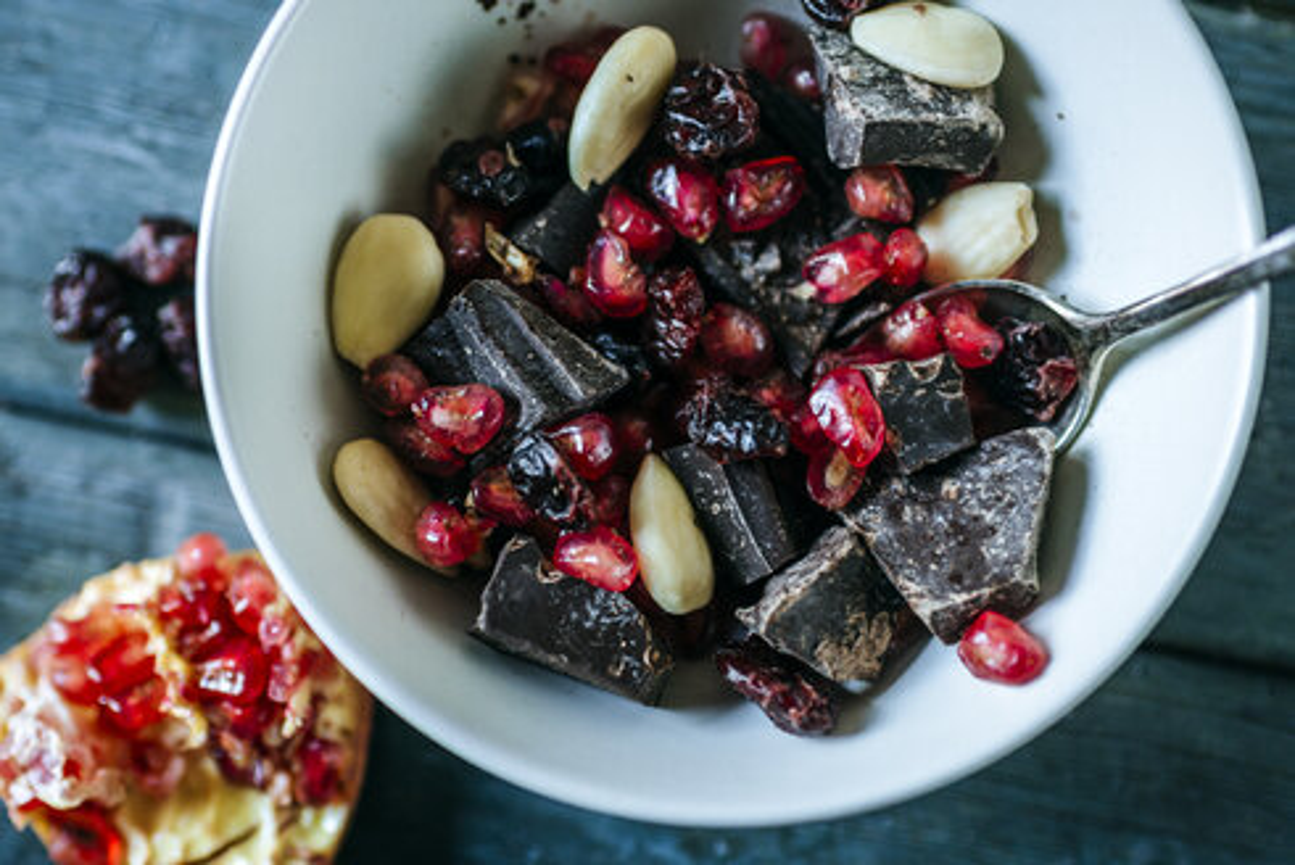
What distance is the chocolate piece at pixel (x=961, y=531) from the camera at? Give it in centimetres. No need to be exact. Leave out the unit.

24

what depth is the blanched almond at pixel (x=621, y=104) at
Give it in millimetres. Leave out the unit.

245

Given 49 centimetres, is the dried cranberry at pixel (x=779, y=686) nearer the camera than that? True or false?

True

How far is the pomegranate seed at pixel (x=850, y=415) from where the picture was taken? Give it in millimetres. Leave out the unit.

238

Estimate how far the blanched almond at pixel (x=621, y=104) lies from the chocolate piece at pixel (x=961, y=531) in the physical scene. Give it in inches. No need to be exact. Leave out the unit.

3

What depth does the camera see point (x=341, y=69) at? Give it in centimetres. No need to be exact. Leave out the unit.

24

